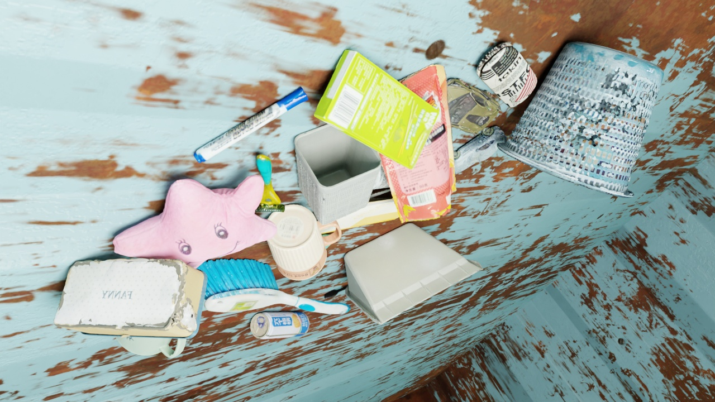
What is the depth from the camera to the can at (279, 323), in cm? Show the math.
Edges: (250, 325), (309, 325)
True size parallel to the image plane ~ 12.3 cm
Size in pixels = 309 - 250 = 59 px
Focal length ~ 510 px
Distance = focal length * true size / size in pixels = 510 * 12.3 / 59 = 106.3 cm
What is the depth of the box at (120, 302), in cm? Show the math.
Edges: (61, 293), (204, 300)
True size parallel to the image plane ~ 17.2 cm
Size in pixels = sqrt((204 - 61)**2 + (300 - 293)**2) = 143 px
Distance = focal length * true size / size in pixels = 510 * 17.2 / 143 = 61.3 cm
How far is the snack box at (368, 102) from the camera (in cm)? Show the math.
Edges: (329, 79), (429, 135)
True size parallel to the image plane ~ 13.8 cm
Size in pixels = sqrt((429 - 329)**2 + (135 - 79)**2) = 115 px
Distance = focal length * true size / size in pixels = 510 * 13.8 / 115 = 61.2 cm
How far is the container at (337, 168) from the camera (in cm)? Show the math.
Edges: (328, 124), (328, 223)
True size parallel to the image plane ~ 13.5 cm
Size in pixels = 223 - 124 = 99 px
Distance = focal length * true size / size in pixels = 510 * 13.5 / 99 = 69.5 cm
